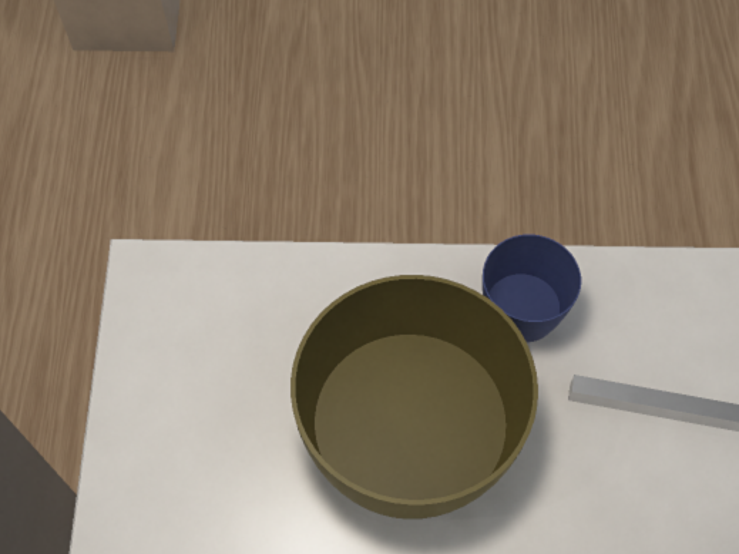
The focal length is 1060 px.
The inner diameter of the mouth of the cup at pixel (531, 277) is 3.0 inches.
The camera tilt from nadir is 28 degrees.
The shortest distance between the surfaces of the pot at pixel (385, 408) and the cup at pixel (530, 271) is 0.4 inches.
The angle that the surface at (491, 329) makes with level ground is 84 degrees.
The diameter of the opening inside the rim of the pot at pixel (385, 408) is 6.9 inches.
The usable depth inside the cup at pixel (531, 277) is 2.1 inches.
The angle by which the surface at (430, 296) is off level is 85 degrees.
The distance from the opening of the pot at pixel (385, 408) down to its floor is 3.2 inches.
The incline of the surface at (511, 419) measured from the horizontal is 77 degrees.
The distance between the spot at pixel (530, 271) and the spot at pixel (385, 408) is 6.9 inches.
